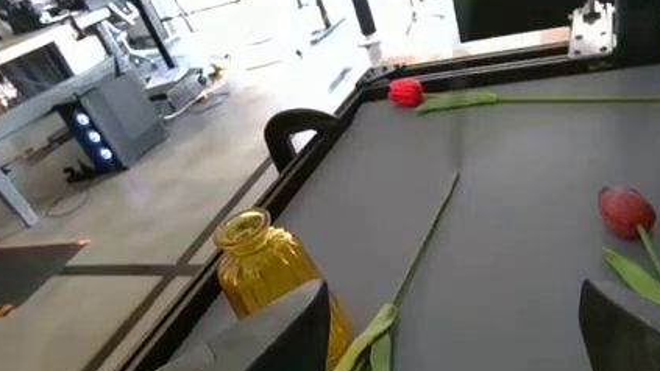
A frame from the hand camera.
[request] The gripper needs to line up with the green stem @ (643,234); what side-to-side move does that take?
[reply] Probably 15.3 cm to the right.
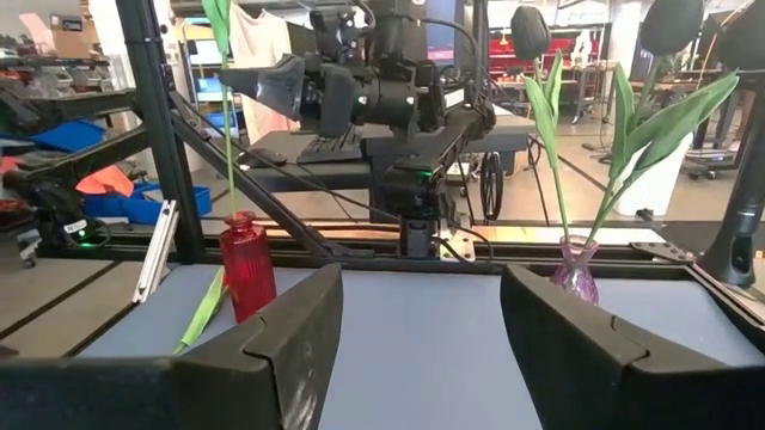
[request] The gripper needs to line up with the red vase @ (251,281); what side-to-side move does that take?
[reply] Probably 16.8 cm to the left.
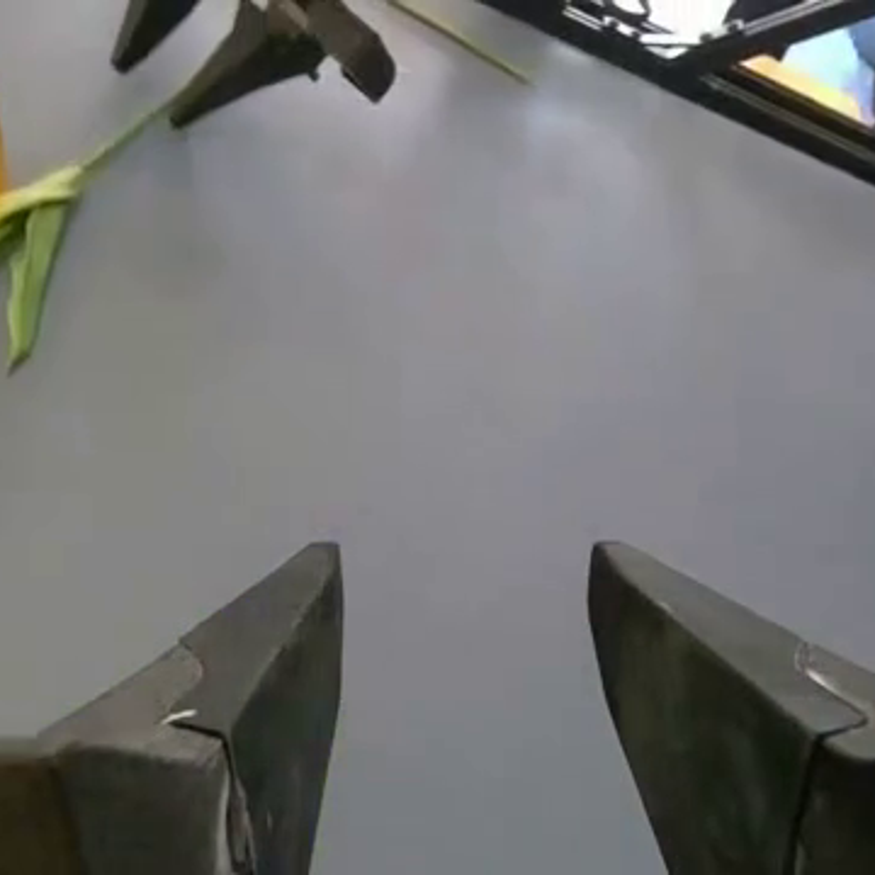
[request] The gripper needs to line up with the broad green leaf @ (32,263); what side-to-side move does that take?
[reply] Probably 15.8 cm to the left.
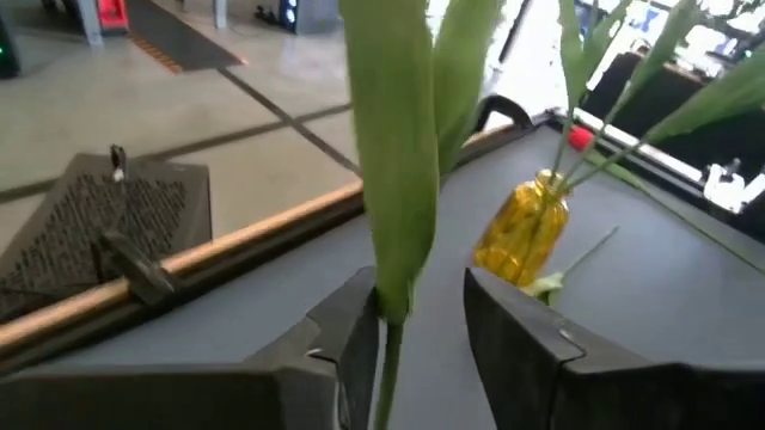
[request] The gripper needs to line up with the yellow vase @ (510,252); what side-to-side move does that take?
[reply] Probably 10.4 cm to the right.
